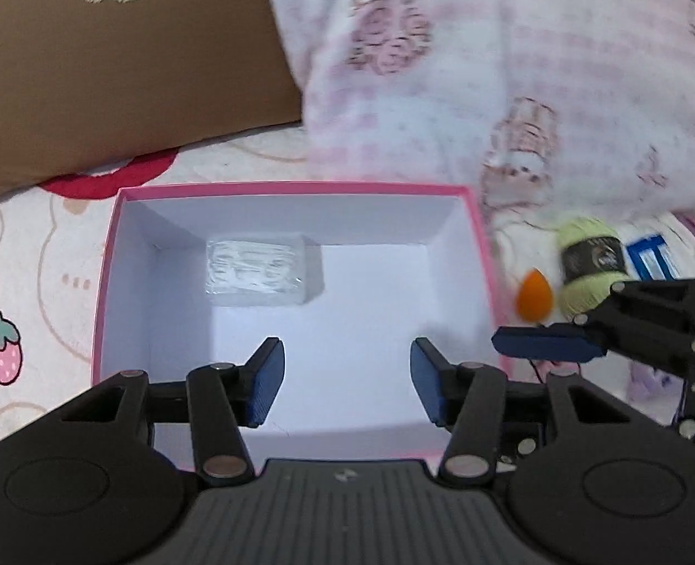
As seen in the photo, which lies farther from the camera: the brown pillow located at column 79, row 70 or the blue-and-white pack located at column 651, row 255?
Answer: the blue-and-white pack
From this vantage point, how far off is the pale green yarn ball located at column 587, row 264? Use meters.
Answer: approximately 0.358 meters
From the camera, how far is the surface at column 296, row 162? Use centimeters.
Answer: approximately 39.9 centimeters
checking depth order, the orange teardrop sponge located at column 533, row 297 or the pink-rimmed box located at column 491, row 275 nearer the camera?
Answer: the pink-rimmed box
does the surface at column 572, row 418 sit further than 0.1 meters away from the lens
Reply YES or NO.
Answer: NO
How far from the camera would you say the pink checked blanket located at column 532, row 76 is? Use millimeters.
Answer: approximately 302 millimeters
